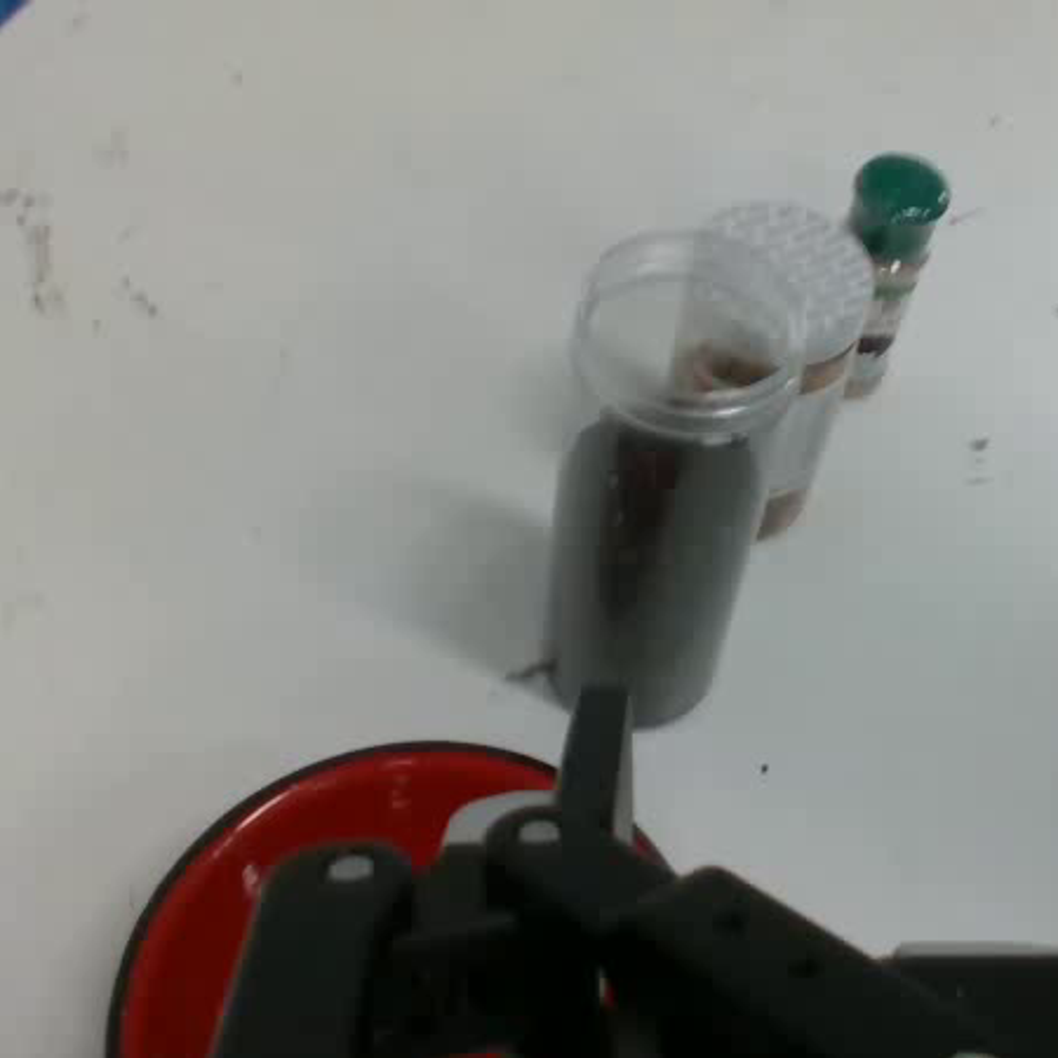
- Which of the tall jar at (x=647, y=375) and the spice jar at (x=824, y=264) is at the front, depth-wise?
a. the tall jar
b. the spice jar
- a.
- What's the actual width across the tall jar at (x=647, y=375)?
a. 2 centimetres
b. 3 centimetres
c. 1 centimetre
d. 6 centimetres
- d.
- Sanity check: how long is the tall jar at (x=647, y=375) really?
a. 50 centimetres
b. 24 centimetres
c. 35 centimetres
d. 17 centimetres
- d.
